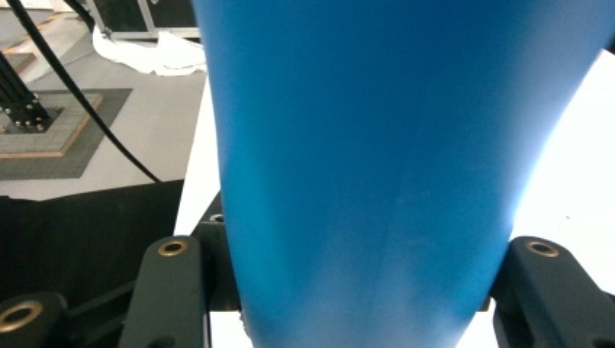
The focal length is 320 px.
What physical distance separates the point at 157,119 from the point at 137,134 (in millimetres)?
114

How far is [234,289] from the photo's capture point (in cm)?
7.9

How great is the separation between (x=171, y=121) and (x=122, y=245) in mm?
1194

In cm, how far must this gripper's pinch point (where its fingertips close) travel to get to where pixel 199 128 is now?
23.0

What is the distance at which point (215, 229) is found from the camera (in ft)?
0.270

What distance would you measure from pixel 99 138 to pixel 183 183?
1223 millimetres

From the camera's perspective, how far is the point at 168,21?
5.891ft

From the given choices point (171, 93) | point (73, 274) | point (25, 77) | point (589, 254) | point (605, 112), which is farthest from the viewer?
point (25, 77)

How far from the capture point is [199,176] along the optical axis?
0.262m

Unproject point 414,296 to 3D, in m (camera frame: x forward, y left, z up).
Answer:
(0.059, -0.020, -0.023)

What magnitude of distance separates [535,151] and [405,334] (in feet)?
0.142

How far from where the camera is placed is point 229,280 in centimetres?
7.9

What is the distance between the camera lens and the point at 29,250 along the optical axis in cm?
30.6

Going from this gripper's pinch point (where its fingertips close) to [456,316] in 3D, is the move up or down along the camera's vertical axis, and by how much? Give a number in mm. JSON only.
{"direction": "down", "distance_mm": 22}

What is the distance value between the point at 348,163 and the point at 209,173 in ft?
0.776

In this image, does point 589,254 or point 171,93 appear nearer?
point 589,254

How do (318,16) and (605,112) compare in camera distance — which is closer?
(318,16)

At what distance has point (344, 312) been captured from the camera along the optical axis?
6.1 centimetres

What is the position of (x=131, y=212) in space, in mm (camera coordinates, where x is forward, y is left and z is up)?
(350, 196, -42)

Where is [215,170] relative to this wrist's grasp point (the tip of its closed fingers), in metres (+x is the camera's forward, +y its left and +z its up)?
(0.154, 0.086, 0.012)

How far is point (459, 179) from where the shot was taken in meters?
0.045

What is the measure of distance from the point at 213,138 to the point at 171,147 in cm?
109.9

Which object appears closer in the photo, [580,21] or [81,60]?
[580,21]

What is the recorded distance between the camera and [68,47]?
1.907m

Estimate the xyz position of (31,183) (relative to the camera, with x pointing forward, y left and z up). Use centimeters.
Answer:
(118.8, 104.6, -3.3)

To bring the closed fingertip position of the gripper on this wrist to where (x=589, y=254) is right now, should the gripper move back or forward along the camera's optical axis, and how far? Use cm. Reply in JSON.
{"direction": "forward", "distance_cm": 10.2}

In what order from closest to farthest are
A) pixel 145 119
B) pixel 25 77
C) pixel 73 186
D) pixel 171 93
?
pixel 73 186 < pixel 145 119 < pixel 171 93 < pixel 25 77
